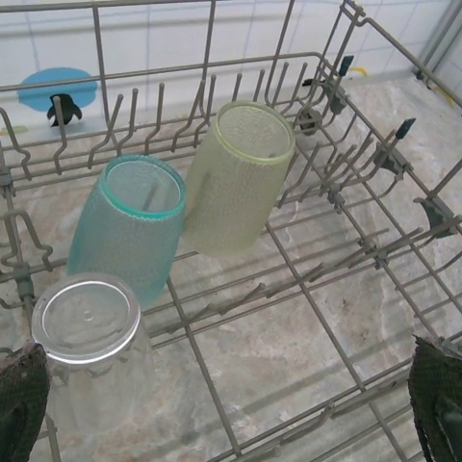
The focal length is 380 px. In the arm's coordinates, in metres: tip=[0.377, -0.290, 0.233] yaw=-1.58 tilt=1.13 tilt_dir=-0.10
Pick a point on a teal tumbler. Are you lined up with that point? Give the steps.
Teal tumbler: pixel (131, 221)
Where the gripper would land if lowered vertically: (177, 458)
Offset right in the picture ≈ -0.042 m
Offset up in the picture ≈ 0.106 m
Picture right, in the arm's axes = (cos(yaw), sin(yaw)) = (cos(-1.58), sin(-1.58)) = (-0.009, -1.000)
Picture up, in the arm's axes = (-sin(yaw), cos(yaw)) = (1.000, -0.009)
Move = offset right × picture right + offset up × picture up = -0.042 × (-0.009, -1.000) + 0.106 × (1.000, -0.009) = (0.106, 0.041) m
Goal = tip + move = (0.377, -0.290) + (0.106, 0.041) = (0.483, -0.249) m
Distance to move = √(0.106² + 0.041²) = 0.114 m
Lined up (within 0.02 m)? 0.114 ≥ 0.02, so no
